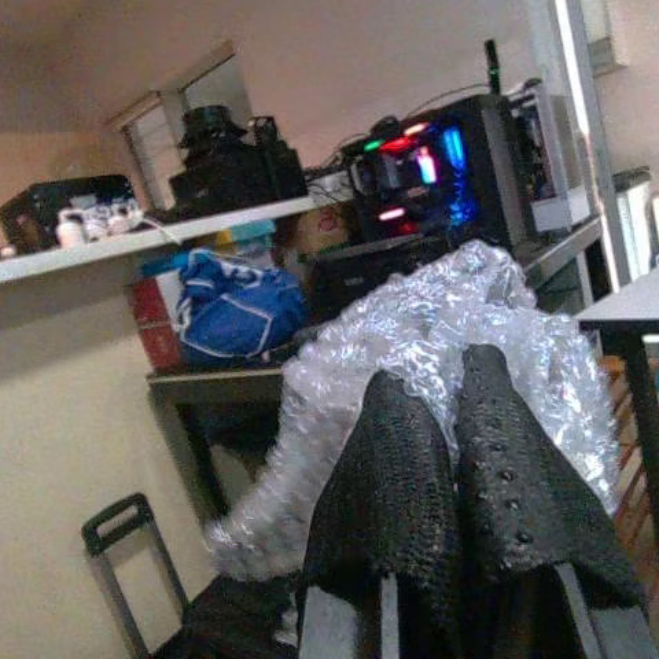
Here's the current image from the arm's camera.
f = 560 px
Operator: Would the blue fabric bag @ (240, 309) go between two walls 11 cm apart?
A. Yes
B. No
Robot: B.
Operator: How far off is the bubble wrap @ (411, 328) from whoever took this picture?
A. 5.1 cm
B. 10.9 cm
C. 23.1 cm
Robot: B.
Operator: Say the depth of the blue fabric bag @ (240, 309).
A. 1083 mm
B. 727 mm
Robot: A.
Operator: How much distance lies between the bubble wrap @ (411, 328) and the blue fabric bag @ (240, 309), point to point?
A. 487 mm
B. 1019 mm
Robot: B.
